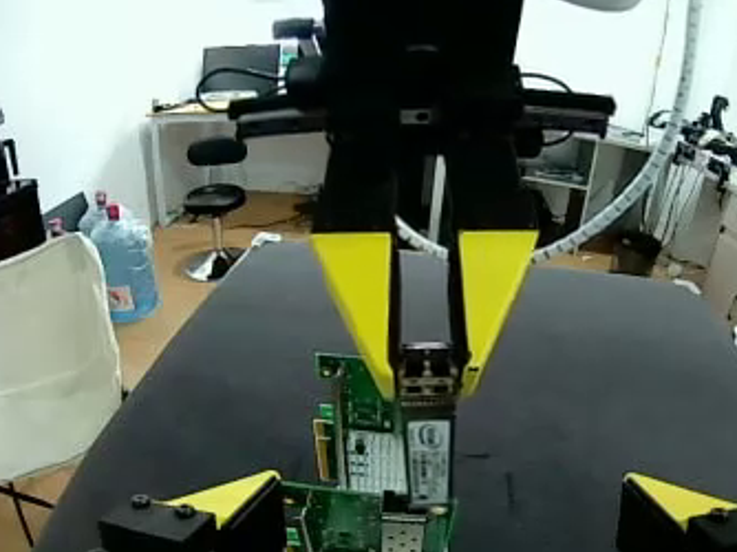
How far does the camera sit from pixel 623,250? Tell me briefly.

Estimated at 2.2 m.

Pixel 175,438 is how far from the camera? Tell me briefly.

Approximately 0.4 m.

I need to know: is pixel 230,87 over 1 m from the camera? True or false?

true

